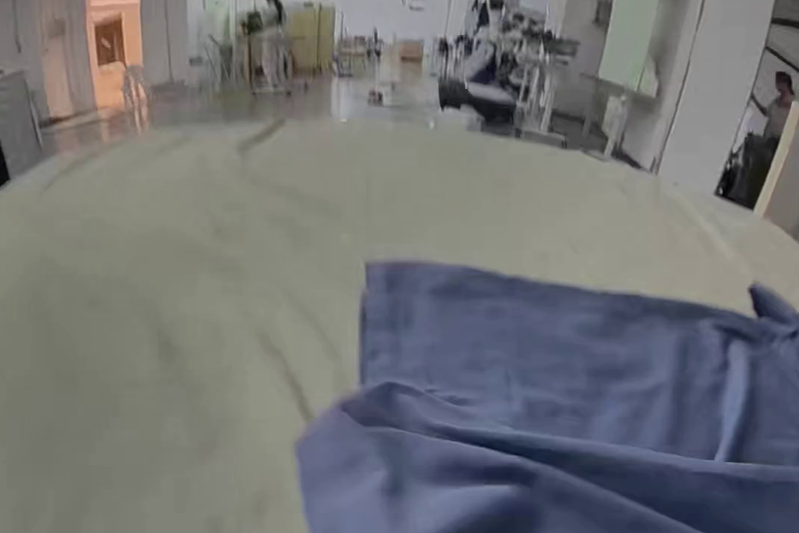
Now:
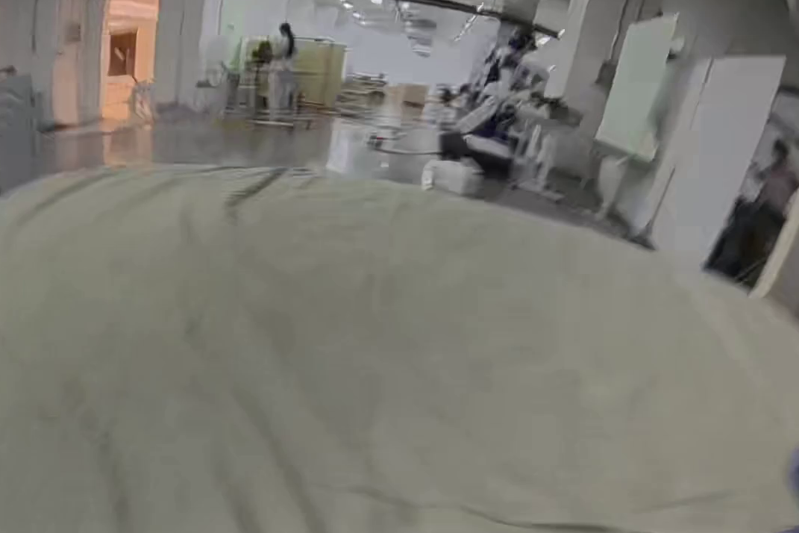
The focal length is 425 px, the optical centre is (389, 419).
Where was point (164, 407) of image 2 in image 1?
[201, 277]
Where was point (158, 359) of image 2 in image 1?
[194, 252]
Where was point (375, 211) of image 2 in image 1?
[366, 144]
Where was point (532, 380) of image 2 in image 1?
[493, 244]
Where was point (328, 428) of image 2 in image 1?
[327, 276]
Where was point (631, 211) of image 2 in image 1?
[637, 151]
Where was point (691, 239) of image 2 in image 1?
[691, 167]
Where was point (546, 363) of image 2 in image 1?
[508, 235]
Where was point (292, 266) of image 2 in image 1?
[296, 186]
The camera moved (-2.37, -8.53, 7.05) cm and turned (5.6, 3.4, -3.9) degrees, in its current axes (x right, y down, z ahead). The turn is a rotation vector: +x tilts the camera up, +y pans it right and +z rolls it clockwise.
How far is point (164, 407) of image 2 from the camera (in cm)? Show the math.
Same point in image 1: (201, 277)
Lens distortion: too large to triangulate
Depth ≈ 23.3 cm
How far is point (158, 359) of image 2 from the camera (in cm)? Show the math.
Same point in image 1: (194, 252)
Lens distortion: too large to triangulate
Depth ≈ 26.3 cm
